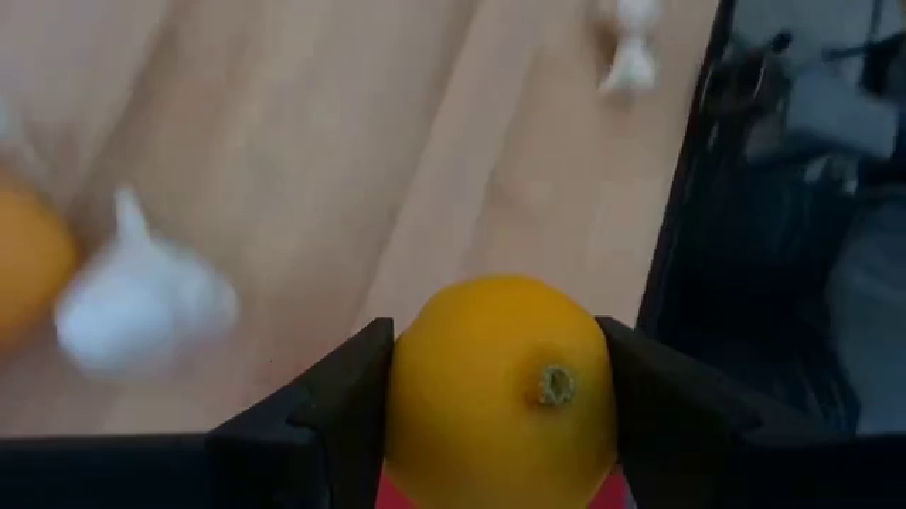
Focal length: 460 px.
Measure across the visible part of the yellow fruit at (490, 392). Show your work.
True span ~ 4.3 cm
Edge pixels: (390, 392), (612, 392)
Apparent span = 612 - 390 = 222 px
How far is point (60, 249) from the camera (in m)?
0.169
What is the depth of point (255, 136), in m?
0.225
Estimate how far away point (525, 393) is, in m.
0.079
